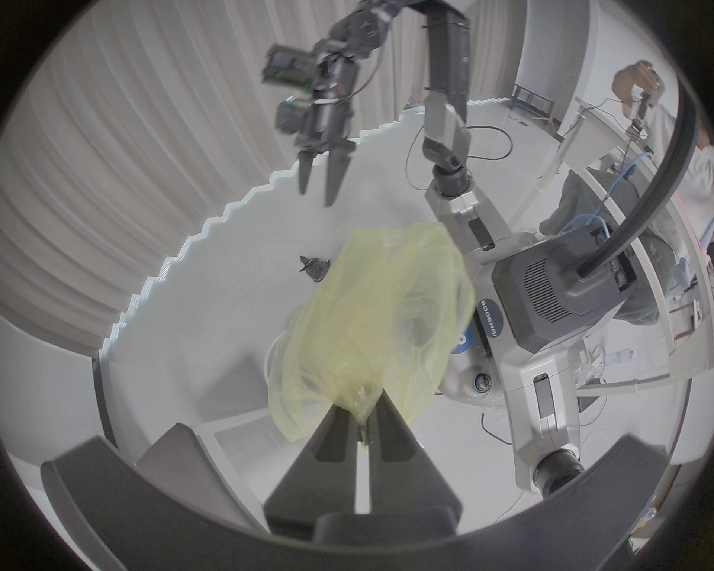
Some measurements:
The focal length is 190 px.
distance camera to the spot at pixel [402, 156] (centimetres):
117.7
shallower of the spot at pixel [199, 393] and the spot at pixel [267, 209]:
spot at pixel [199, 393]
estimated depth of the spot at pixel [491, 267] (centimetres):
32.4
